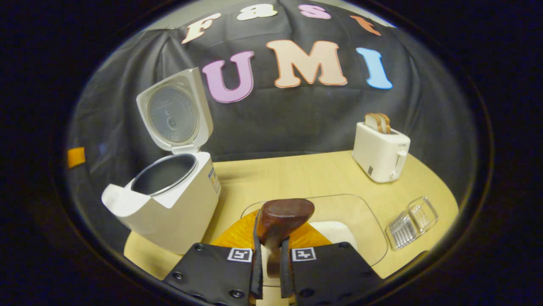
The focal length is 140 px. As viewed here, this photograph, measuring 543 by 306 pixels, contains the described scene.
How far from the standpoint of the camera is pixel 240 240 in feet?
0.26

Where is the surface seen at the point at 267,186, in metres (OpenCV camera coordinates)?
(-0.013, 0.107, 0.422)

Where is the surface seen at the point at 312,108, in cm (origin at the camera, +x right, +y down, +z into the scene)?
(18.9, -25.5, 57.7)

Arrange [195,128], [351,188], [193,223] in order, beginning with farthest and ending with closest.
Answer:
[351,188] → [195,128] → [193,223]

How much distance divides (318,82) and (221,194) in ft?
2.15

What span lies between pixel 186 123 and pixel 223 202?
0.27m

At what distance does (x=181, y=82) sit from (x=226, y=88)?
0.37 metres

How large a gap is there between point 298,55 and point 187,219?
0.76 meters

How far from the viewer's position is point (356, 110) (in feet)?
1.80

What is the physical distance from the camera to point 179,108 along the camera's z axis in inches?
10.63

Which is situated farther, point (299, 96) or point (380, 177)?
point (299, 96)

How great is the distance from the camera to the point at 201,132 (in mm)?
306

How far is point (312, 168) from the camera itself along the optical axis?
48.7 centimetres

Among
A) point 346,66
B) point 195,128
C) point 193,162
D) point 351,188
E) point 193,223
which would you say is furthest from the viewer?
point 346,66

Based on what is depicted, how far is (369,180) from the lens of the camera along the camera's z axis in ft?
1.18

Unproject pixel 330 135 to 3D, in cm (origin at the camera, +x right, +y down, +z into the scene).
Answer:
(30.1, -12.3, 63.3)

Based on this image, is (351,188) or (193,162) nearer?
(193,162)

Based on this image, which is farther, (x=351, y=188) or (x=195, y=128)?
(x=351, y=188)

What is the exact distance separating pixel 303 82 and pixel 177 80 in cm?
51.2

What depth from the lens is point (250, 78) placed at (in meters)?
0.53

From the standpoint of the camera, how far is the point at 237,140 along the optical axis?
68.7cm

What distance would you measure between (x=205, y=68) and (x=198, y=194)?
2.200ft

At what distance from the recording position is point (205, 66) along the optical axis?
476 mm
